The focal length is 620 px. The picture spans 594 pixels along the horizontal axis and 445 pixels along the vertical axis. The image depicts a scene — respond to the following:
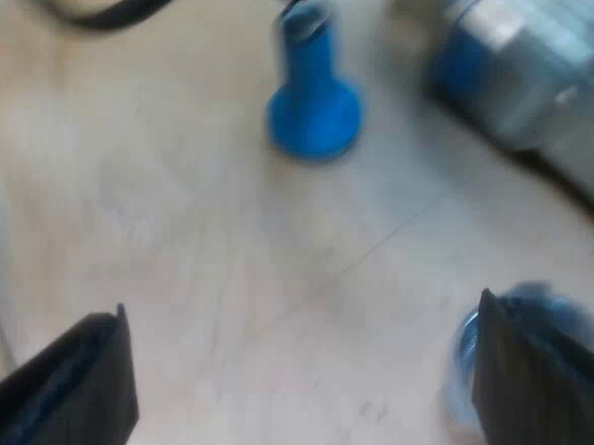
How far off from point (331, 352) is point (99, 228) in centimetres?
12.9

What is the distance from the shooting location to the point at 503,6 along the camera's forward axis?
0.900 ft

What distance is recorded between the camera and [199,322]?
273 mm

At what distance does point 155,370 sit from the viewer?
26.4cm

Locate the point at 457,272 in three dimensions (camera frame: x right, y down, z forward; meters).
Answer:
(0.070, 0.022, 0.271)

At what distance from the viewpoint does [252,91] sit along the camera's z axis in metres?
0.338

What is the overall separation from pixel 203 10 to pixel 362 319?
218 mm

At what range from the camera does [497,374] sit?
4.07 inches

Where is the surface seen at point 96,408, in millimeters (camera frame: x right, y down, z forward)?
(-29, 27, 91)

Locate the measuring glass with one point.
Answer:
(464, 362)

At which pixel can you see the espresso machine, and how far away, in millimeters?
(536,62), 266 millimeters

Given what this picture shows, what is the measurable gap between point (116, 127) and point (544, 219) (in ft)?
0.722

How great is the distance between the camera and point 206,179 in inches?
12.26

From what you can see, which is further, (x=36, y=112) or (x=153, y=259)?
(x=36, y=112)

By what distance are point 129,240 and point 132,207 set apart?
0.019 metres

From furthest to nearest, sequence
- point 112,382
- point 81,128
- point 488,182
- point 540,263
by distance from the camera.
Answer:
point 81,128, point 488,182, point 540,263, point 112,382

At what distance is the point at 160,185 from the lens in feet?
1.026

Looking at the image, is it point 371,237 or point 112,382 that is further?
point 371,237

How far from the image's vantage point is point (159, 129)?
331 millimetres
